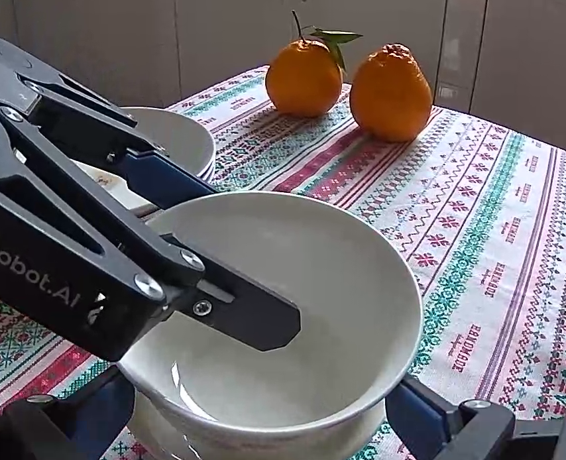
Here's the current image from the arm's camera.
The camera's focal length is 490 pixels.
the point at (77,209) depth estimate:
11cm.
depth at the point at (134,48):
143cm.
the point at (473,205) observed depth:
39cm.
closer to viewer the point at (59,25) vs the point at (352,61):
The point at (352,61).
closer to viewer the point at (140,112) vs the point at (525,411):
The point at (525,411).
